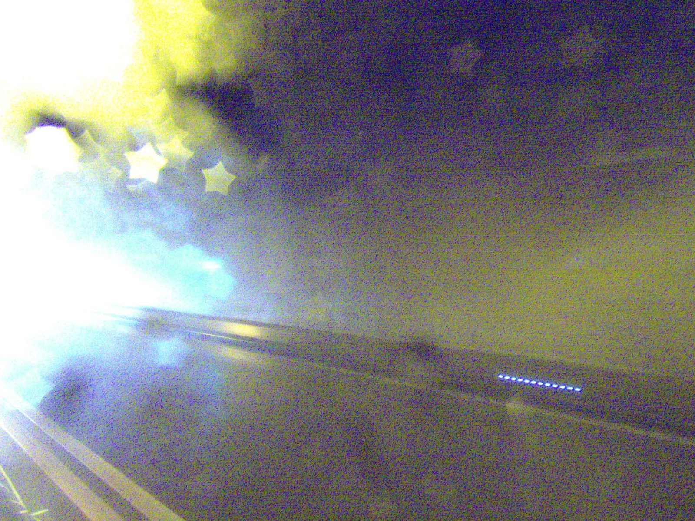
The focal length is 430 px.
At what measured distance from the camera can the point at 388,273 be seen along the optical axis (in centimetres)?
773

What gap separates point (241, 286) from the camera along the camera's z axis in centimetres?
1068

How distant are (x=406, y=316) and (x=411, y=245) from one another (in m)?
1.20

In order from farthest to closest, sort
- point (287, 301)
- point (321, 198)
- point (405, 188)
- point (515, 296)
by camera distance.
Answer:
point (287, 301) → point (321, 198) → point (405, 188) → point (515, 296)

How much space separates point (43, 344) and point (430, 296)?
7.56m

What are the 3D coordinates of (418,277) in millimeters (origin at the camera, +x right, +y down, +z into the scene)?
(1211, 273, 7358)

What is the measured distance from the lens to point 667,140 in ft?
16.5

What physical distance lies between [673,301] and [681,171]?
57.6 inches

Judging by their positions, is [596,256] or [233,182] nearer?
[596,256]

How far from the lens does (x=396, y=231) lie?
7673 millimetres

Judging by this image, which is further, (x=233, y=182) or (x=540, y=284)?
(x=233, y=182)

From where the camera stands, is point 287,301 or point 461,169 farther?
point 287,301

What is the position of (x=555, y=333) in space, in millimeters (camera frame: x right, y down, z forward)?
(2759, 945, 5759)

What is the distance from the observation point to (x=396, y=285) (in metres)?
7.61

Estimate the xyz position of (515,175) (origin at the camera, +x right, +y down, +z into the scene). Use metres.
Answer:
(2.42, -1.19, 6.22)

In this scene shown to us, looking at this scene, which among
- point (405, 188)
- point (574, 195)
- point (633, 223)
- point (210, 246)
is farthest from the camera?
point (210, 246)

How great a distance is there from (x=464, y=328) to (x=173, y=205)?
31.4 ft

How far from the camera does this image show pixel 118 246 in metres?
15.9

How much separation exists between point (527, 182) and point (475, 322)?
6.90 feet

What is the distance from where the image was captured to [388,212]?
25.4 ft

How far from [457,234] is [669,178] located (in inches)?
109

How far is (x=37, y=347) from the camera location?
827 centimetres

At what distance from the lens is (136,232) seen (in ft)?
48.4
